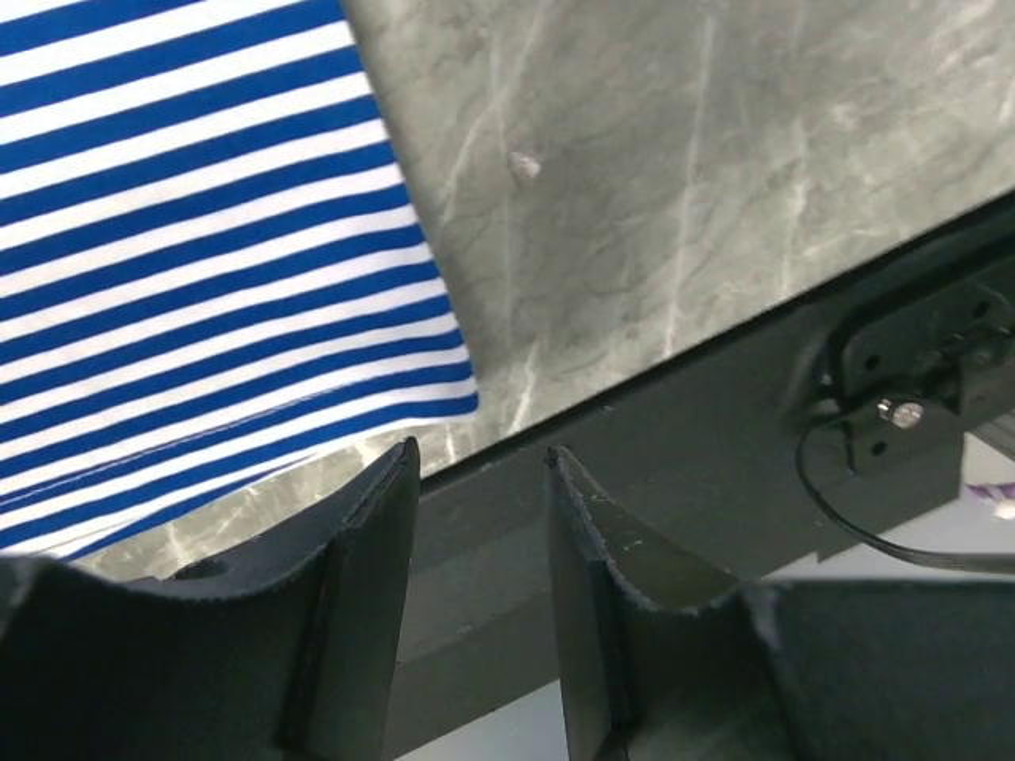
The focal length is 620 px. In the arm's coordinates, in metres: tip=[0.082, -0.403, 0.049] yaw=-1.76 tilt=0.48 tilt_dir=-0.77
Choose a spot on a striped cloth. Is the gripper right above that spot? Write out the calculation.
Striped cloth: at (224, 300)
Going straight down, the gripper lands at: (451, 388)
Gap right in the image ≈ -0.056 m
Gap up in the image ≈ 0.032 m
Image right, in the arm's axes = (cos(yaw), sin(yaw)) = (cos(-1.76), sin(-1.76)) = (-0.188, -0.982)
Image up, in the arm's axes = (-sin(yaw), cos(yaw)) = (0.982, -0.188)
Move = gap right · image right + gap up · image up = -0.056 · (-0.188, -0.982) + 0.032 · (0.982, -0.188) = (0.042, 0.049) m
New position = tip + move = (0.082, -0.403) + (0.042, 0.049) = (0.124, -0.354) m
Length of the move = √(0.042² + 0.049²) = 0.065 m
Lined up (within 0.02 m)? 0.065 ≥ 0.02, so no
